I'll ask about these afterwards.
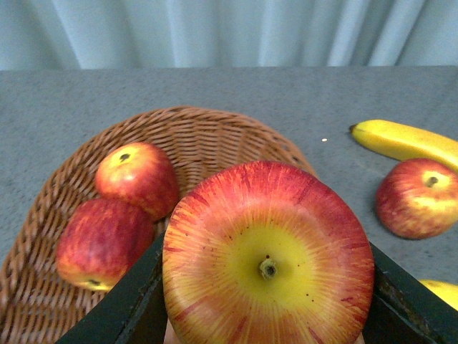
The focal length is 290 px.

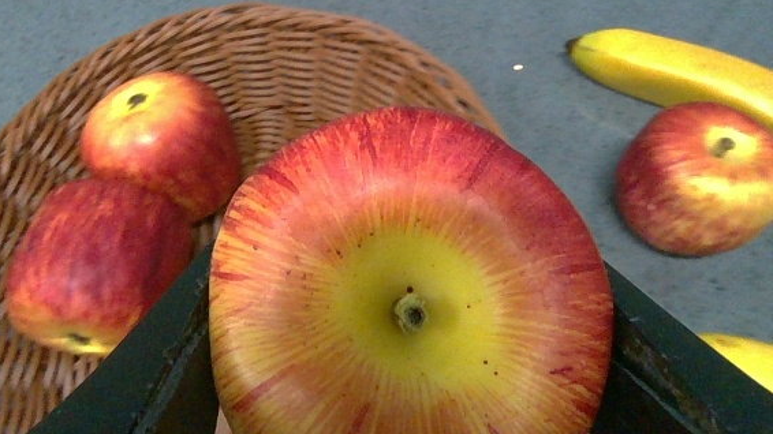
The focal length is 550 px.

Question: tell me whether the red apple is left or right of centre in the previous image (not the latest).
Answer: Left.

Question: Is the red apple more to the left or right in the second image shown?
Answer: Left.

